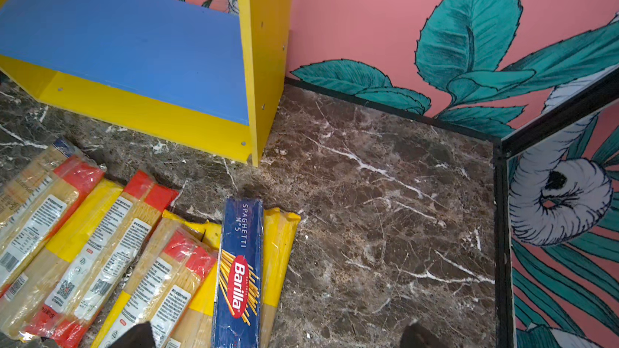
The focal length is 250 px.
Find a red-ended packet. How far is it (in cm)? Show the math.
Location: (68, 184)
Edge pixels: (6, 225), (38, 251)
Size in the image = √((38 − 6)² + (251 − 225)²) = 41 px
Physical size ≈ 6.8 cm
Distance = focal length × physical size ÷ size in the image = 250 × 6.8 ÷ 41 = 41.5 cm
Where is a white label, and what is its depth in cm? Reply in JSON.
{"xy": [44, 218], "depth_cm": 42.3}
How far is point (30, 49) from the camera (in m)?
0.417
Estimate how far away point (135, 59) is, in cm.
42.1
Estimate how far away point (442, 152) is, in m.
0.559
